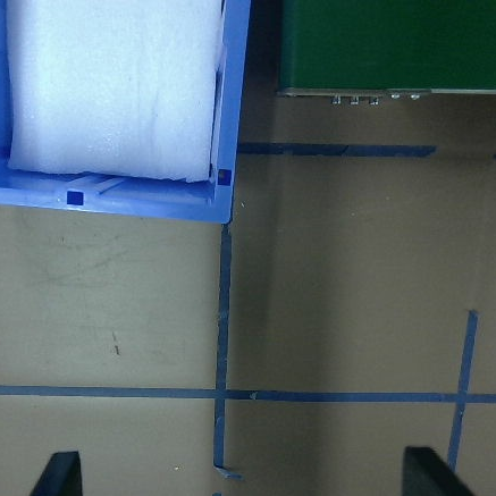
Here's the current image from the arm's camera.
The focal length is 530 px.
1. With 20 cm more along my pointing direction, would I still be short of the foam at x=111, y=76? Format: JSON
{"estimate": true}
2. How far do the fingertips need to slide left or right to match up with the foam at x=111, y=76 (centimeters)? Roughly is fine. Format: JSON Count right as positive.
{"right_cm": -8}
